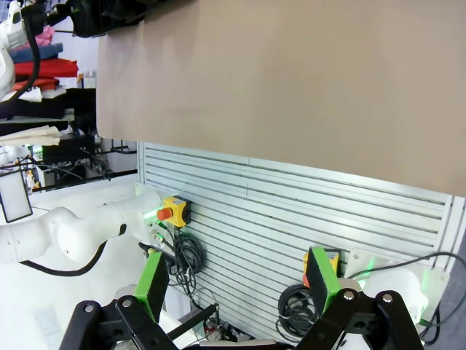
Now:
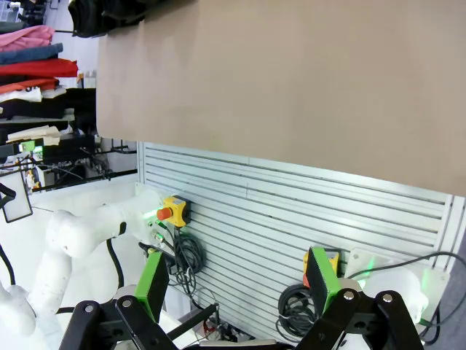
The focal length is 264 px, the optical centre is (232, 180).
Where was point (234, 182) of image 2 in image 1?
[234, 182]
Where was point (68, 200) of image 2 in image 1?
[69, 201]
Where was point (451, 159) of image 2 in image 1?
[450, 159]
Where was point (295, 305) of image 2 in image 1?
[295, 305]
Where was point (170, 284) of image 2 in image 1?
[169, 284]
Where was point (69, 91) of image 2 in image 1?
[69, 91]
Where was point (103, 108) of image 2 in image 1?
[103, 108]
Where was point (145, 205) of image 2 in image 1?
[146, 205]
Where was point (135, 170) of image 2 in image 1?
[135, 171]
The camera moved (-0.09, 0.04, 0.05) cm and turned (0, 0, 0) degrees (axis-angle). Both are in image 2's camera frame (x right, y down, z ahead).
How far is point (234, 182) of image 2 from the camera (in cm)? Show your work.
In image 1: (234, 182)
Lens distortion: small
Corrected for the turn = (234, 182) rotated by (0, 0, 0) degrees = (234, 182)
Disparity in x = 234 − 234 = 0 px, too small to triangulate
Estimated depth ≈ 71.3 cm
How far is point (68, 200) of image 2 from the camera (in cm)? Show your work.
In image 1: (69, 201)
Lens distortion: too large to triangulate
Estimated depth ≈ 97.7 cm
